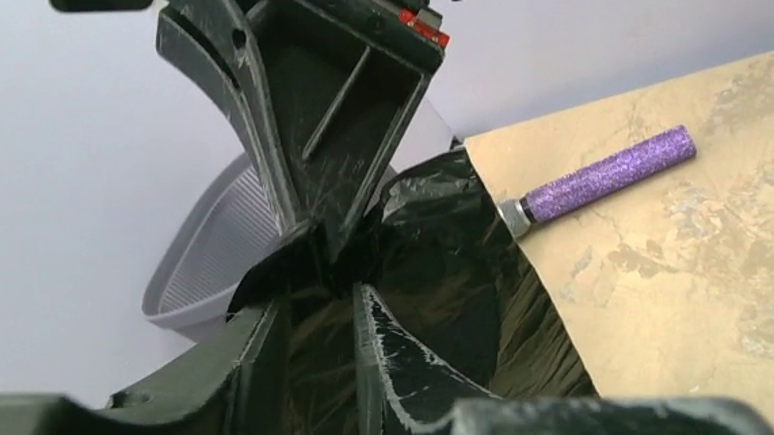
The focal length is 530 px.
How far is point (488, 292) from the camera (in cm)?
18.1
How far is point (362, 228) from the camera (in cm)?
16.6
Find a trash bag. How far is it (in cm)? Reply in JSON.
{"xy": [446, 267], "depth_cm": 17.1}
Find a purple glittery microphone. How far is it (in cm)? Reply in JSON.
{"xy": [621, 170], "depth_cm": 59.0}
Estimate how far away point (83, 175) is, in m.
0.546
